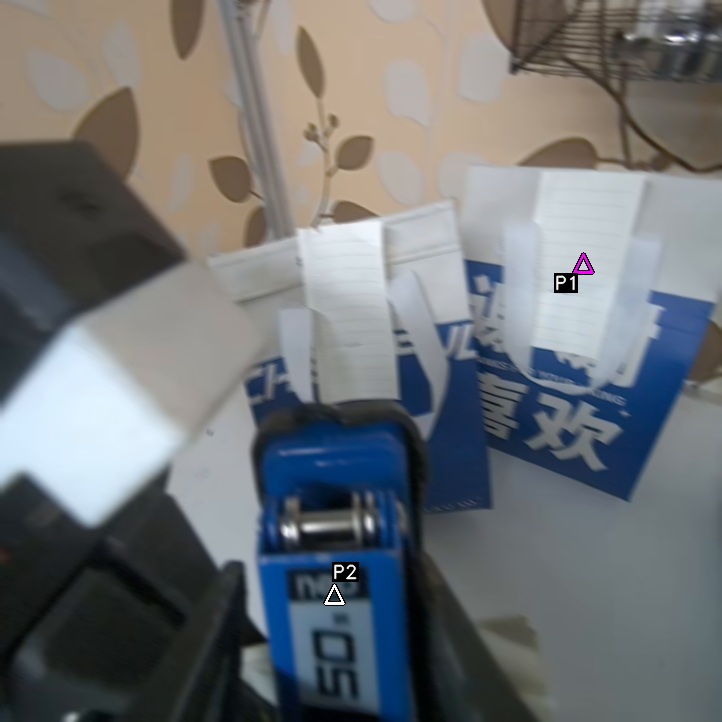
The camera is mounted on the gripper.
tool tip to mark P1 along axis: 27.2 cm
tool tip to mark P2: 2.7 cm
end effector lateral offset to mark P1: Right: 21.9 cm
